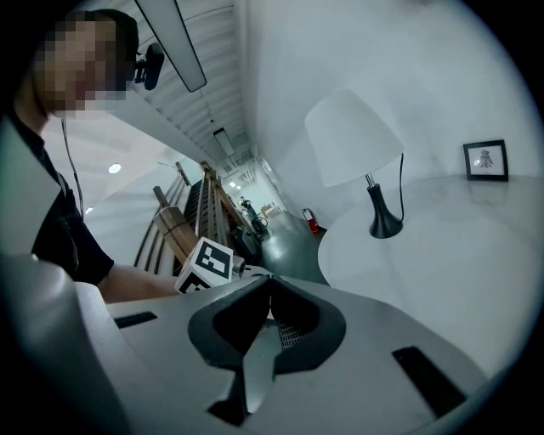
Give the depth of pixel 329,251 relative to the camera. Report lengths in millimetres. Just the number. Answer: 383
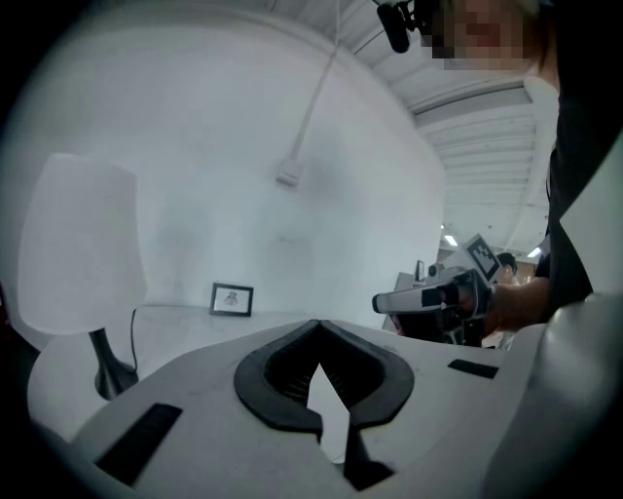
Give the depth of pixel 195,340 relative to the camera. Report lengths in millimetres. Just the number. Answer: 304
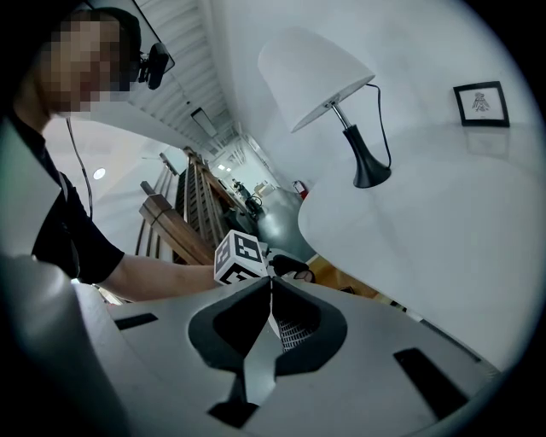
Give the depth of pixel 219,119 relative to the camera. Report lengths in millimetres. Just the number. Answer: 2585
